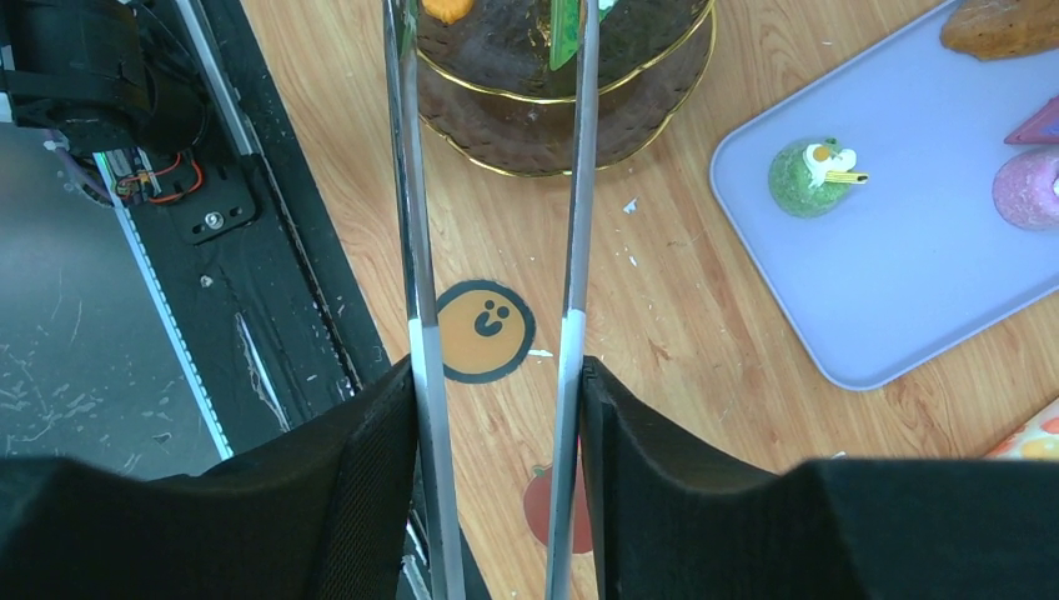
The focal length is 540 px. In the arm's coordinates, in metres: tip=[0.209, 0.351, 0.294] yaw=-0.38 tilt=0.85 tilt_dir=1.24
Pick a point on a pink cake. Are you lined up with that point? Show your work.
Pink cake: pixel (1027, 178)
Spot straight below the gripper: (537, 316)
Offset right in the image ≈ 0.347 m
Offset up in the image ≈ 0.100 m
Image right, in the arm's axes = (cos(yaw), sin(yaw)) = (cos(-0.38), sin(-0.38)) = (0.929, -0.371)
Image up, in the arm's axes = (-sin(yaw), cos(yaw)) = (0.371, 0.929)
Move = offset right × image right + offset up × image up = 0.347 × (0.929, -0.371) + 0.100 × (0.371, 0.929) = (0.359, -0.036) m
New position = tip + move = (0.209, 0.351) + (0.359, -0.036) = (0.568, 0.315) m
Length of the move = √(0.359² + (-0.036)²) = 0.361 m
Lined up (within 0.02 m)? 0.361 ≥ 0.02, so no
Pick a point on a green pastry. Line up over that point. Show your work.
Green pastry: pixel (811, 178)
Spot straight below the gripper: (537, 316)
Offset right in the image ≈ 0.194 m
Offset up in the image ≈ 0.100 m
Image right, in the arm's axes = (cos(yaw), sin(yaw)) = (cos(-0.38), sin(-0.38)) = (0.929, -0.371)
Image up, in the arm's axes = (-sin(yaw), cos(yaw)) = (0.371, 0.929)
Move = offset right × image right + offset up × image up = 0.194 × (0.929, -0.371) + 0.100 × (0.371, 0.929) = (0.217, 0.021) m
New position = tip + move = (0.209, 0.351) + (0.217, 0.021) = (0.426, 0.372) m
Length of the move = √(0.217² + 0.021²) = 0.218 m
Lined up to begin with (within 0.02 m)? 0.218 ≥ 0.02, so no
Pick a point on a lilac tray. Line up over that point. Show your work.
Lilac tray: pixel (894, 274)
Spot straight below the gripper: (537, 316)
Offset right in the image ≈ 0.272 m
Offset up in the image ≈ 0.033 m
Image right, in the arm's axes = (cos(yaw), sin(yaw)) = (cos(-0.38), sin(-0.38)) = (0.929, -0.371)
Image up, in the arm's axes = (-sin(yaw), cos(yaw)) = (0.371, 0.929)
Move = offset right × image right + offset up × image up = 0.272 × (0.929, -0.371) + 0.033 × (0.371, 0.929) = (0.265, -0.070) m
New position = tip + move = (0.209, 0.351) + (0.265, -0.070) = (0.474, 0.281) m
Length of the move = √(0.265² + (-0.070)²) = 0.274 m
Lined up to begin with (within 0.02 m)? 0.274 ≥ 0.02, so no
